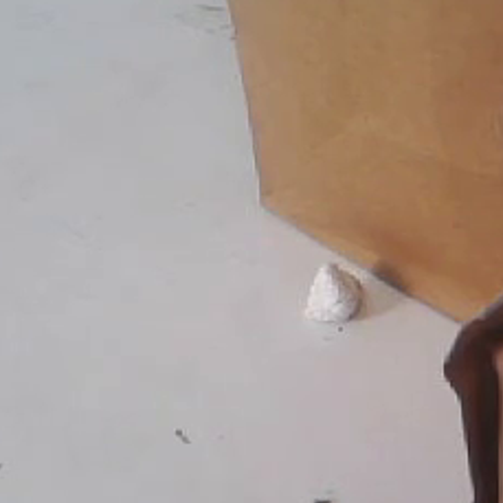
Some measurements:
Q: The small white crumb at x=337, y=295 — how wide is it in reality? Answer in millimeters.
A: 17 mm
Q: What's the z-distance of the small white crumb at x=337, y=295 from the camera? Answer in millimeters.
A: 350 mm
